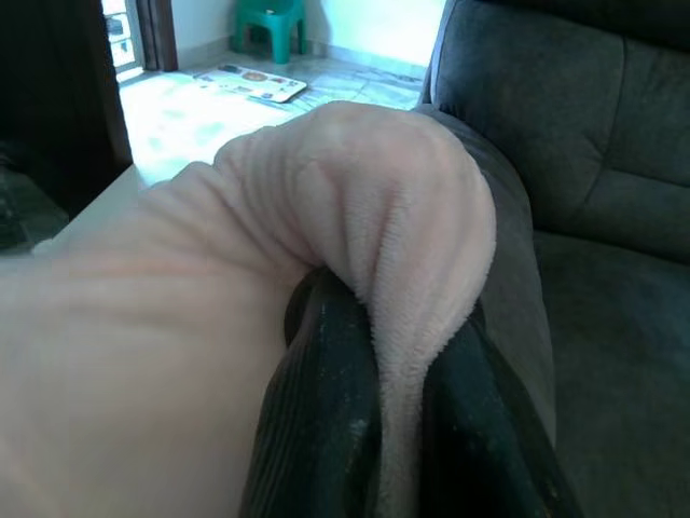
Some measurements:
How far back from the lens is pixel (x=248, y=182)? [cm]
approximately 11.4 centimeters
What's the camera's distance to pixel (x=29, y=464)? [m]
approximately 0.084 meters
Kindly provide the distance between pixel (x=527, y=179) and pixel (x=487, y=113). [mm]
approximately 129 millimeters
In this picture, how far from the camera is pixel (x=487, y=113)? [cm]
approximately 71.8 centimeters
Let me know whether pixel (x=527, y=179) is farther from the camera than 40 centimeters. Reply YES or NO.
YES
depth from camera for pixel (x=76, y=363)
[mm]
approximately 94 millimeters
